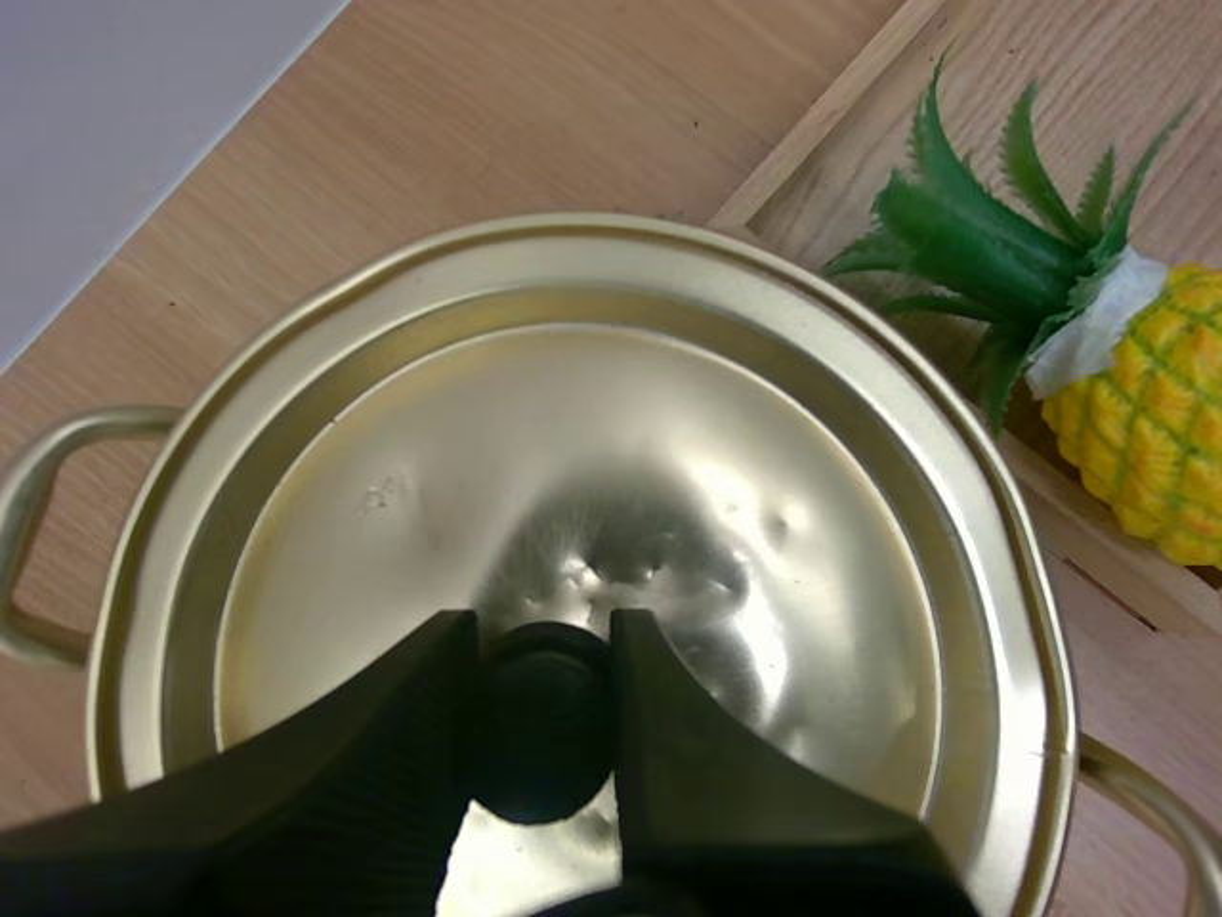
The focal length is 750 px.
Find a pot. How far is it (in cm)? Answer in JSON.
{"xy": [541, 419], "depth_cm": 14.0}
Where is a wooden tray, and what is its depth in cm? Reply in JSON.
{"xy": [1117, 65], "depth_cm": 21.1}
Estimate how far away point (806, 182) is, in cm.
21.1
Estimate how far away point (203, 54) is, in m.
0.243
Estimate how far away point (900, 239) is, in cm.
15.3
